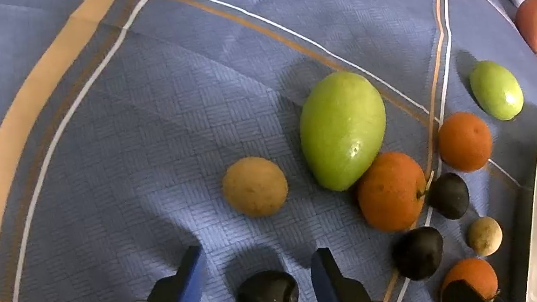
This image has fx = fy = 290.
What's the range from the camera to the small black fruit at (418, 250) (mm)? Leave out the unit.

120

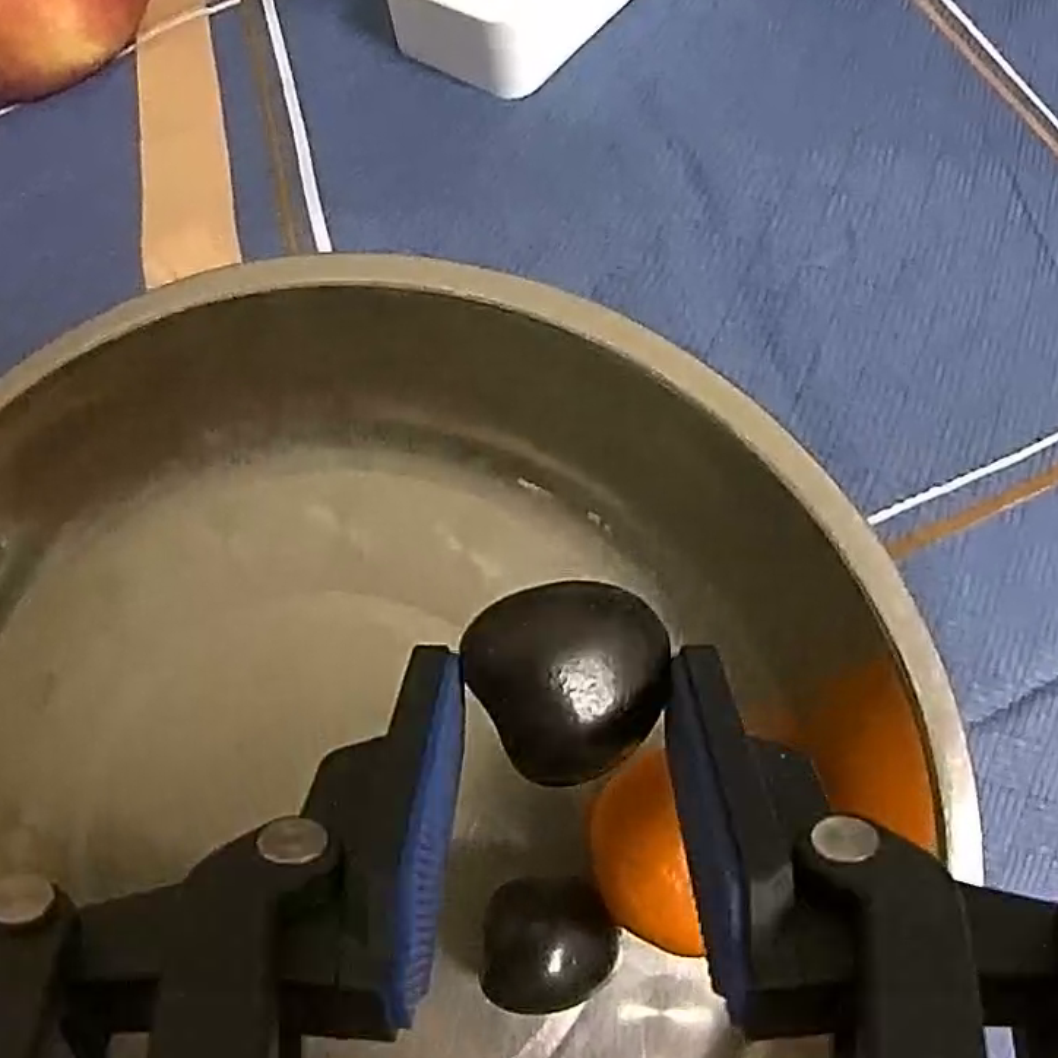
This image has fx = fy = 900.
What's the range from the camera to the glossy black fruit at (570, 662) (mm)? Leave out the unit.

110

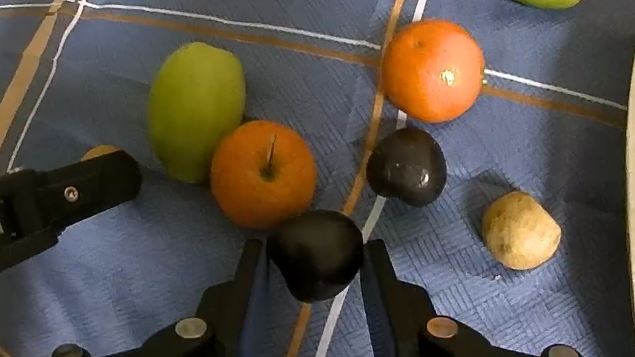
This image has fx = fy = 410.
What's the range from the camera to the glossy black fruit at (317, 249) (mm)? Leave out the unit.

112

